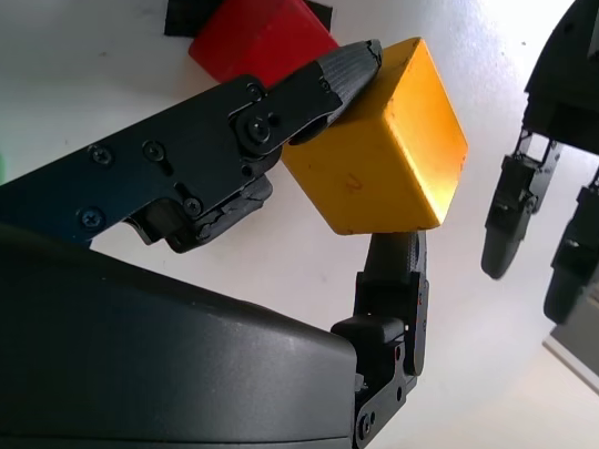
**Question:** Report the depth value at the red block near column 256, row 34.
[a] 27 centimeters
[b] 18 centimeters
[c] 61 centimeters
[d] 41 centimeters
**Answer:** b

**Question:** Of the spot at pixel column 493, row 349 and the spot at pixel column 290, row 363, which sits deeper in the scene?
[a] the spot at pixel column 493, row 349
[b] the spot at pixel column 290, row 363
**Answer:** a

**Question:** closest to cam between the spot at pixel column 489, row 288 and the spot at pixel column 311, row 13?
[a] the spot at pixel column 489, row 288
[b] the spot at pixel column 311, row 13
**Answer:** b

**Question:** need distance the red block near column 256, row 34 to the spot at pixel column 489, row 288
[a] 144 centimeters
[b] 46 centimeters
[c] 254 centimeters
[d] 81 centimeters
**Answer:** b

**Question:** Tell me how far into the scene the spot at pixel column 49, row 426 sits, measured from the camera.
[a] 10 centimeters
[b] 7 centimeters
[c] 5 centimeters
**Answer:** c

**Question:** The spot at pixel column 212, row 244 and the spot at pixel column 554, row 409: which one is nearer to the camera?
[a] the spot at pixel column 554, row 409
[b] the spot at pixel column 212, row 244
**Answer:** b

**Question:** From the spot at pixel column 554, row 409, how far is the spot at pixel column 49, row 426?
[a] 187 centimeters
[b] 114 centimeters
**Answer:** b

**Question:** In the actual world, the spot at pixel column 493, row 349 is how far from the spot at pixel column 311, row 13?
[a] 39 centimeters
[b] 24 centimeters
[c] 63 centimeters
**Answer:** c

